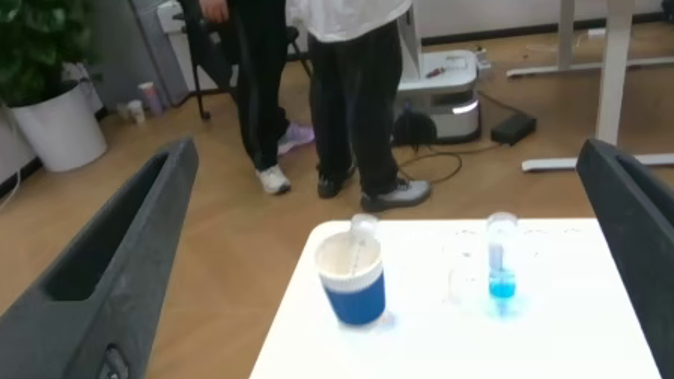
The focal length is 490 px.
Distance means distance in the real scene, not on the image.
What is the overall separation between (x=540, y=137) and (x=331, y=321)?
1837 mm

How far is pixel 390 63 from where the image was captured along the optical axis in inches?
58.90

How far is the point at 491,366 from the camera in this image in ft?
1.566

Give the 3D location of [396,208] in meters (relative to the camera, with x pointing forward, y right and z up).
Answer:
(1.871, 0.230, -0.071)

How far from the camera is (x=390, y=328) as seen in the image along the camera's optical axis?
1.760 feet

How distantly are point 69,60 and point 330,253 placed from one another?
8.690 feet

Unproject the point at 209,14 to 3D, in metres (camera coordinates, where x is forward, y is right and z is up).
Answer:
(1.572, -0.413, 0.572)

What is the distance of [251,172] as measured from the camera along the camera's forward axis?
2.352m

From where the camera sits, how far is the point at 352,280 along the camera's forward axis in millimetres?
489

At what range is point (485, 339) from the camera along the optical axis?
19.77 inches

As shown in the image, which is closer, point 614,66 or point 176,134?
point 614,66

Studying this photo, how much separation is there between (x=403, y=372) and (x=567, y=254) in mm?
243

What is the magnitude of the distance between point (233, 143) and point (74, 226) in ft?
2.825

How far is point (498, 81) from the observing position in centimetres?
264.5

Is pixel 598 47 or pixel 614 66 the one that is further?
pixel 598 47

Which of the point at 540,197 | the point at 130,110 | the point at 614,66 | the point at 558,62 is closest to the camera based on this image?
the point at 614,66

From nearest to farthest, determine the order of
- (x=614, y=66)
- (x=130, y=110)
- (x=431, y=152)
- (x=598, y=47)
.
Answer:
(x=614, y=66) → (x=431, y=152) → (x=598, y=47) → (x=130, y=110)

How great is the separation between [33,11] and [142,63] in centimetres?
85.1

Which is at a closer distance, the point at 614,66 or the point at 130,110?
the point at 614,66

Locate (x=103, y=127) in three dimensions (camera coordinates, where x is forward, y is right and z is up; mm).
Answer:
(3243, -1550, 416)

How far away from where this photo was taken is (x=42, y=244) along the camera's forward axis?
2183 millimetres

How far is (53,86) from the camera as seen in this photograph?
8.749 feet

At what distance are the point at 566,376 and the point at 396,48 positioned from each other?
120.2 cm
